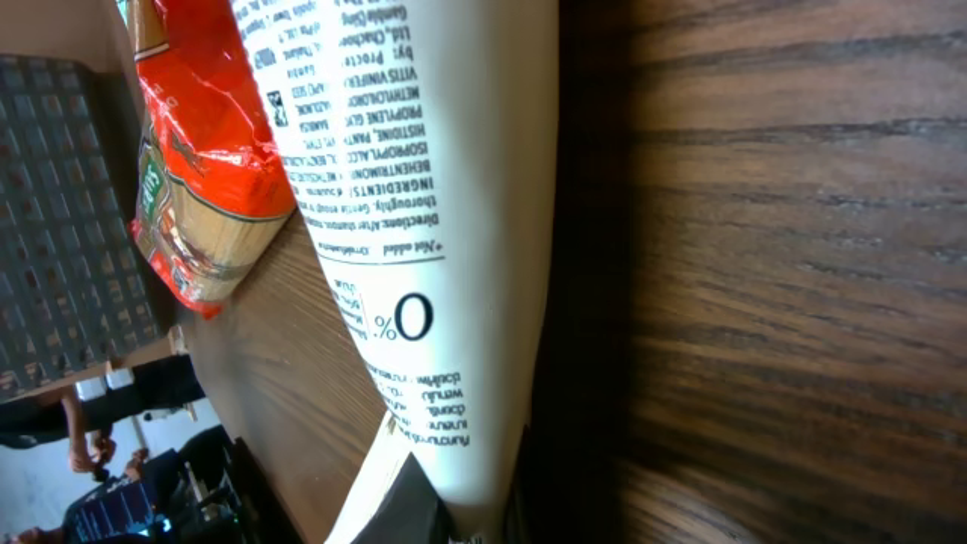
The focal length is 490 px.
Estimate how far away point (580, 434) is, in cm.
10.2
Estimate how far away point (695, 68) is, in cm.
6.5
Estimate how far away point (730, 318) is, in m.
0.07
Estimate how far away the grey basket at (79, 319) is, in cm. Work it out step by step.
Physical size ≈ 35.7 cm
Edges: (80, 64), (80, 369)
Size in pixels = 369 - 64 = 305 px
Depth = focal length * physical size / size in pixels = 490 * 35.7 / 305 = 57.4 cm
